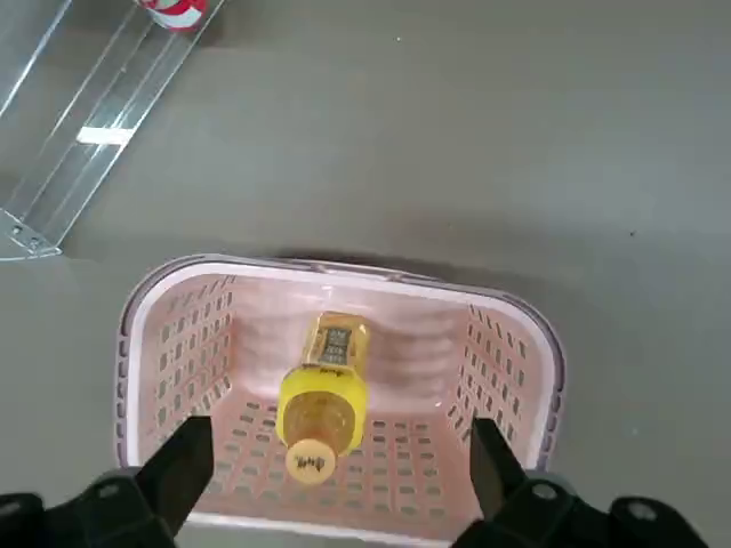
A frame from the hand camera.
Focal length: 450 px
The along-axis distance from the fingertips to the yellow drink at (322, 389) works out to 0.131 metres.
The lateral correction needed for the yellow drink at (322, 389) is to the left.
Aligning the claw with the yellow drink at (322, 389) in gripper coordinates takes 0.023 metres to the left and 0.038 metres down.
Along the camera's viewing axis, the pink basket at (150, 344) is 0.299 metres out.
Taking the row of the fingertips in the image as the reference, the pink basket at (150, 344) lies above it.
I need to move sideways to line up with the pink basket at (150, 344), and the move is 0.141 metres to the left.
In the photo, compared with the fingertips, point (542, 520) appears lower.
